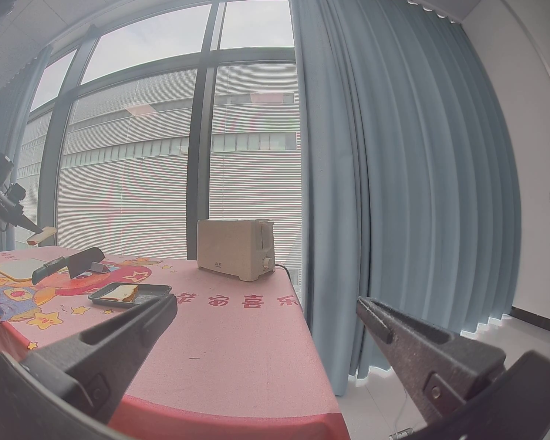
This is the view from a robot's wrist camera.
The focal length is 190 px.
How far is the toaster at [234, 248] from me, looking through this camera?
~524 mm
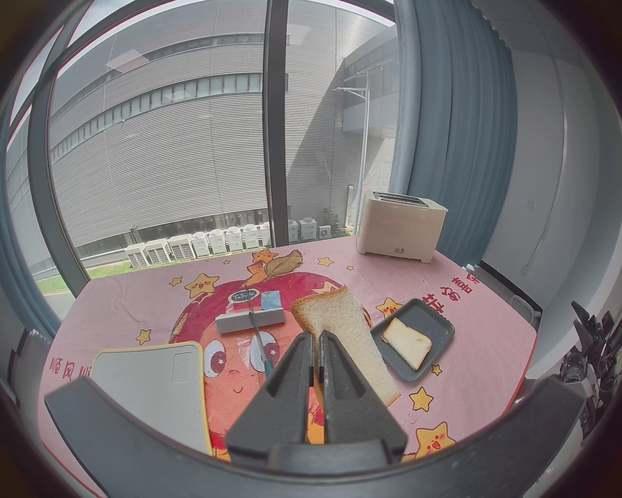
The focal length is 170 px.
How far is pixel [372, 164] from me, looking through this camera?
~733 mm
